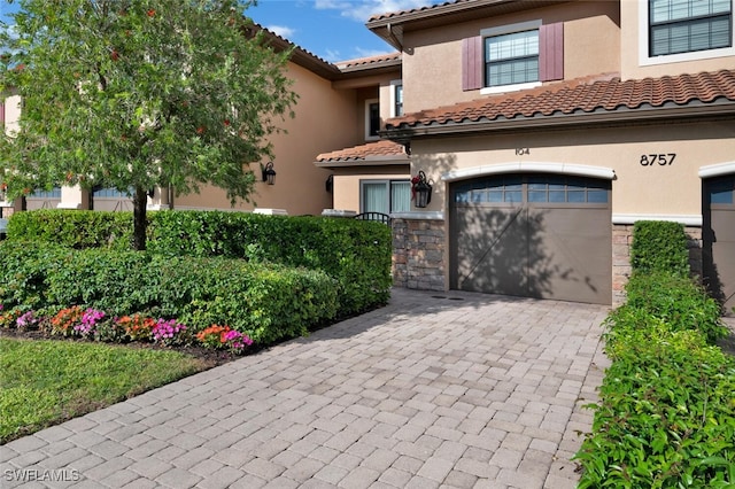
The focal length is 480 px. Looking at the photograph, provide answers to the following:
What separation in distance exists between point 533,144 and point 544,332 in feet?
14.1

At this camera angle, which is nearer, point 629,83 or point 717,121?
point 717,121

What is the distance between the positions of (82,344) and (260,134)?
162 inches

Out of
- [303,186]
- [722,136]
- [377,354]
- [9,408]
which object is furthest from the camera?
[303,186]

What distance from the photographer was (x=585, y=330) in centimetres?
759

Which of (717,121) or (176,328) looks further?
(717,121)

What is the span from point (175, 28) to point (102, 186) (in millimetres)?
2677

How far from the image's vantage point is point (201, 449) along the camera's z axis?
3668mm

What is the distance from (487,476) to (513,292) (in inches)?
302

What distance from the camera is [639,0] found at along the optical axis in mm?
10203

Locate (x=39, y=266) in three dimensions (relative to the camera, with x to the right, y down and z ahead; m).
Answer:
(-4.90, 0.33, 7.23)

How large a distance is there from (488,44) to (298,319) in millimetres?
9397

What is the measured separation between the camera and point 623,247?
9125 mm

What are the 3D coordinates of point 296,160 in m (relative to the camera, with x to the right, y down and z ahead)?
(-2.47, -2.95, 16.94)

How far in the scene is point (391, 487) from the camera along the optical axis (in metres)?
3.18

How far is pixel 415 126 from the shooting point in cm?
1070

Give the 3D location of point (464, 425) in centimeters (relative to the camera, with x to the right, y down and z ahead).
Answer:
(83, 154, 413)

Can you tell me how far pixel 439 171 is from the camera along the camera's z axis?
36.1 ft

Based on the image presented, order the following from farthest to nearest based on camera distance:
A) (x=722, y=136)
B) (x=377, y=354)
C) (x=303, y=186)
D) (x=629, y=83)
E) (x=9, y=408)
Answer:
(x=303, y=186), (x=629, y=83), (x=722, y=136), (x=377, y=354), (x=9, y=408)

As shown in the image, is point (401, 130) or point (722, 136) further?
point (401, 130)

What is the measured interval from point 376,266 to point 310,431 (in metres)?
5.48

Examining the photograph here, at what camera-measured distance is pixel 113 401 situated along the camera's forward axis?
4.54 metres

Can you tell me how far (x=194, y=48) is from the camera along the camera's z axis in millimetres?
6516
